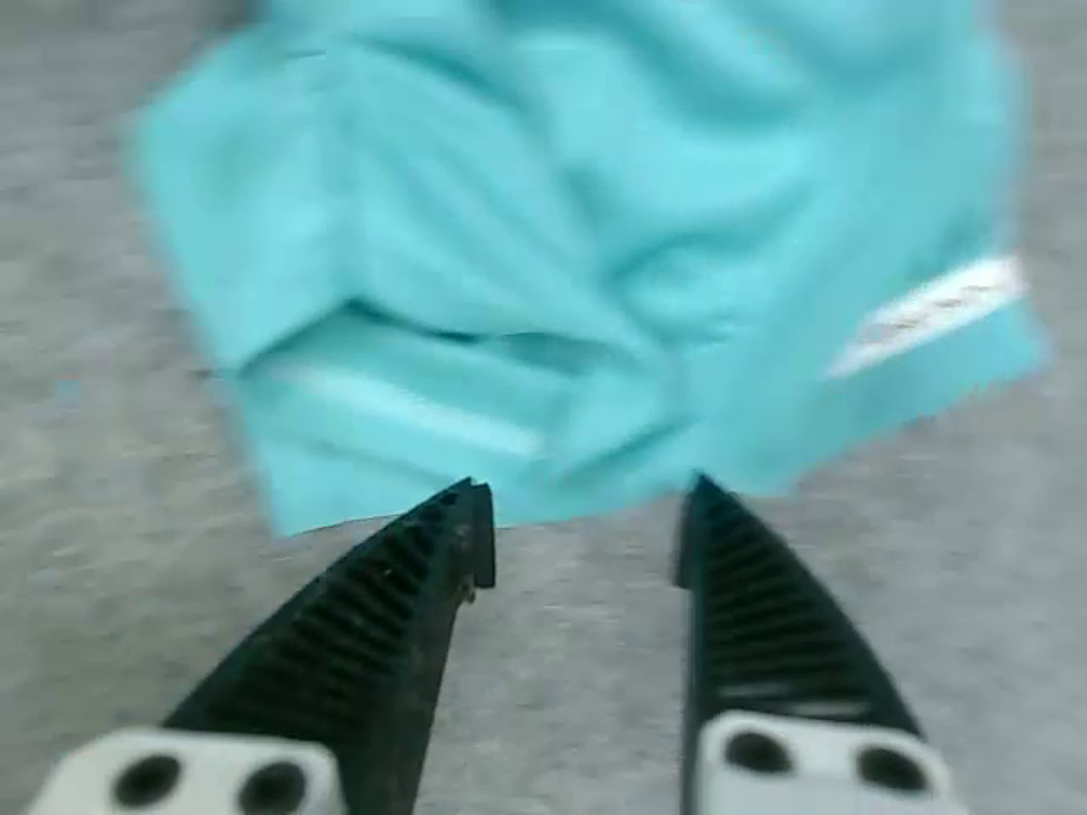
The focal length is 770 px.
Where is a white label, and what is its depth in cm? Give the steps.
Location: (933, 306)
Opposite edges: (843, 348), (1022, 269)
Size in pixels = √((1022 - 843)² + (348 - 269)²) = 196 px
Real size ≈ 5.4 cm
Distance from the camera = focal length · real size / size in pixels = 770 · 5.4 / 196 = 21.2 cm
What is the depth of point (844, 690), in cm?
8.5
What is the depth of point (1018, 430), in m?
0.238
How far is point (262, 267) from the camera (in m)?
0.177
